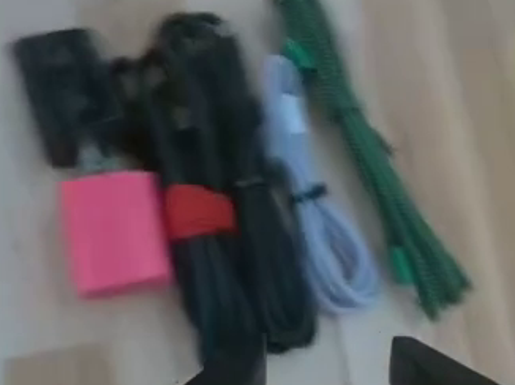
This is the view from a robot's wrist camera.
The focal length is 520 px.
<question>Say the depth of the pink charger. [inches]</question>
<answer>Around 6.7 inches.</answer>
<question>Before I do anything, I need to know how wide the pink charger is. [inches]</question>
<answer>Around 1.3 inches.</answer>
